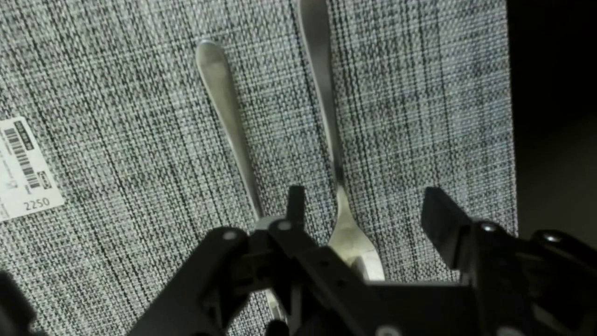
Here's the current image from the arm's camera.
Q1. Between the white barcode tag at pixel (25, 170) and the woven grey placemat at pixel (140, 153), what's the distance (centimeters)?
A1. 5.2

Q2. Quick one: depth of the silver fork at pixel (225, 100) (centimeters)?
A2. 16.0

Q3. Please compute the straight-line distance between the spot at pixel (486, 131) and the silver spoon at pixel (353, 240). In centimeters, please.
A3. 9.2

Q4. What distance separates the silver spoon at pixel (353, 240) from the camera (centimeters)?
A4. 18.4

Q5. In three-dimensional space, how far apart are the spot at pixel (202, 16) and the silver fork at pixel (225, 100) (centimeters)?
A5. 3.7

Q6. What depth does the camera see the woven grey placemat at pixel (140, 153) at (centimeters)?
A6. 16.4

Q7. Answer this for the image: the spot at pixel (485, 317) closer to the camera than the spot at pixel (255, 44)? (yes/no)
A7. yes

Q8. How far into the scene is the white barcode tag at pixel (25, 170), counting from the camera (centimeters)?
A8. 16.0

